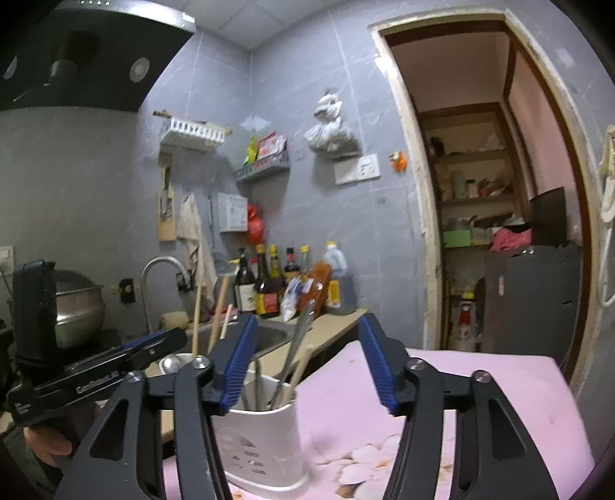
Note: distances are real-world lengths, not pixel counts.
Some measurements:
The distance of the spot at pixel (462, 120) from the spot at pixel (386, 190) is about one hundred sixty-four centimetres.
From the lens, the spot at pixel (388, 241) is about seventy-six centimetres away.
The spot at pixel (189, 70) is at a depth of seventy-seven centimetres.
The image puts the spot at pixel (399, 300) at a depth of seventy-five centimetres.
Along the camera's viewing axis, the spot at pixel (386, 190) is seventy-five centimetres out.
